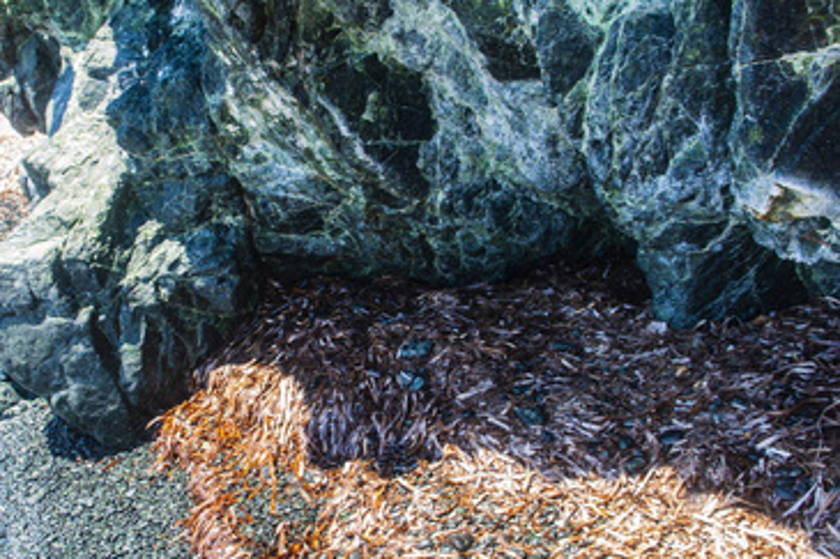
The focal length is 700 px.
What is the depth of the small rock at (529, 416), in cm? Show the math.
Edges: (513, 413), (546, 415)
Real size ≈ 17.5 cm
Size in the image = √((546 − 513)² + (415 − 413)²) = 33 px
Distance = focal length × real size / size in the image = 700 × 17.5 / 33 = 371.2 cm
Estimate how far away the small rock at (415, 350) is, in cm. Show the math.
Edges: (397, 352), (432, 346)
Real size ≈ 21.6 cm
Size in the image = √((432 − 397)² + (352 − 346)²) = 36 px
Distance = focal length × real size / size in the image = 700 × 21.6 / 36 = 420.0 cm
